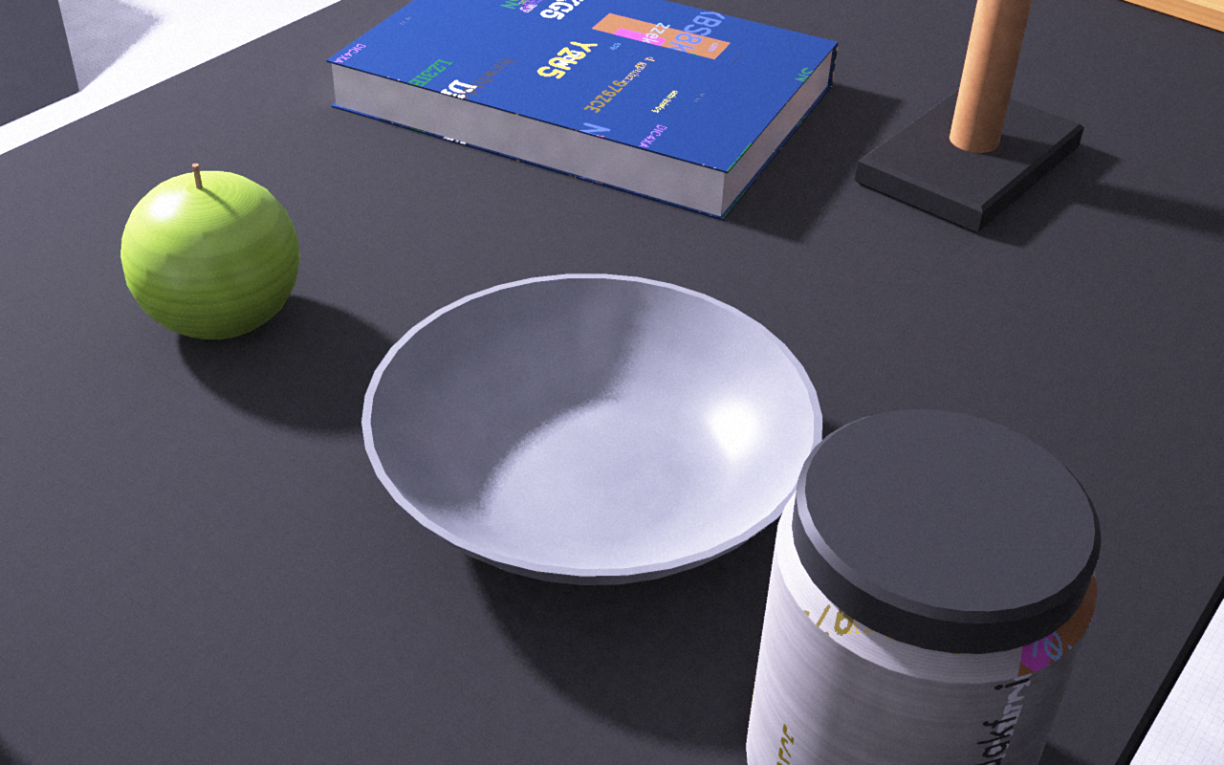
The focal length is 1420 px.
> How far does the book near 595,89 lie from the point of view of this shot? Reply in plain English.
Somewhere near 705 mm.
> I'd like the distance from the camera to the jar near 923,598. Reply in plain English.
335 mm or so.
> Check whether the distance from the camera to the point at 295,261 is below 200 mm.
Nope.
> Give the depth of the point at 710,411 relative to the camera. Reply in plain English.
The point at 710,411 sits about 544 mm away.
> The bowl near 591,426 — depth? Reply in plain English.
Close to 545 mm.
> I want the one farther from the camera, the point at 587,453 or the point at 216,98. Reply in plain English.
The point at 216,98.
